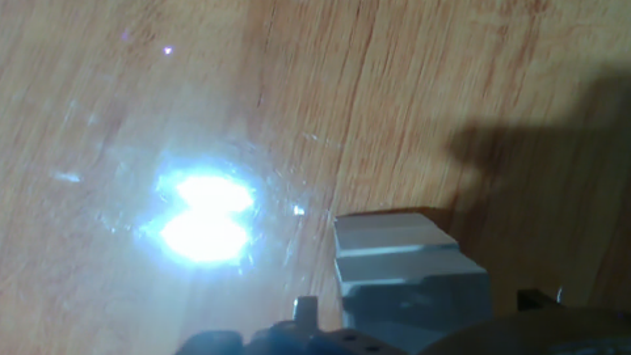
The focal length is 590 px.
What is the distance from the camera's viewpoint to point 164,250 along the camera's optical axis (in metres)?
0.39

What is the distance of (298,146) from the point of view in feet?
1.28

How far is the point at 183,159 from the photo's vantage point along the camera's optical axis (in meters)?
0.39

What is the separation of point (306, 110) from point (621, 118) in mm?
207

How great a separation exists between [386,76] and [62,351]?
277 millimetres

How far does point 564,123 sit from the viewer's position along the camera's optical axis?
39.0cm

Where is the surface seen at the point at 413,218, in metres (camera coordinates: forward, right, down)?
(0.333, 0.055, 0.023)

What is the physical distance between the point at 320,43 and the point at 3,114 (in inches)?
8.39

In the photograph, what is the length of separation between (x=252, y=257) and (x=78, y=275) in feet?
0.37

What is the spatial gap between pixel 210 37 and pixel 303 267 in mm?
164

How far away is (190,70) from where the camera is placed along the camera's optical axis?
39.0 cm

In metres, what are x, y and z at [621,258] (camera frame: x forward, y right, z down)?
(0.390, 0.200, 0.053)

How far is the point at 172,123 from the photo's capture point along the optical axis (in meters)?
0.39

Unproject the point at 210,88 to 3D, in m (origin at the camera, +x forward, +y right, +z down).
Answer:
(0.390, -0.069, -0.059)

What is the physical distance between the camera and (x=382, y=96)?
390 millimetres

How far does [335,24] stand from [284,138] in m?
0.08

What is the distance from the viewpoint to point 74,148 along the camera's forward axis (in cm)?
38.9

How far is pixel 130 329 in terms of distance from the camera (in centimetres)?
38.9
